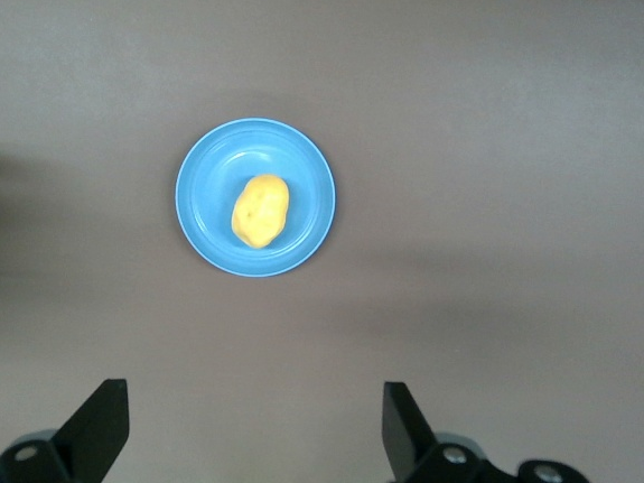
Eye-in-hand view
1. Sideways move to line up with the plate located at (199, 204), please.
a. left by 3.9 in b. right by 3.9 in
a.
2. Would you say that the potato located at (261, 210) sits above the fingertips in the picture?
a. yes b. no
a.
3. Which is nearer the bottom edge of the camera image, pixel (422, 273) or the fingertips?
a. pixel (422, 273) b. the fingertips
b.
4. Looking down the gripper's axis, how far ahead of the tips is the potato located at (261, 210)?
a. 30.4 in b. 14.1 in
b.
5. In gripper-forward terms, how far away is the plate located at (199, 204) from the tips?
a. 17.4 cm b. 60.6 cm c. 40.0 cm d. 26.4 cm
c.
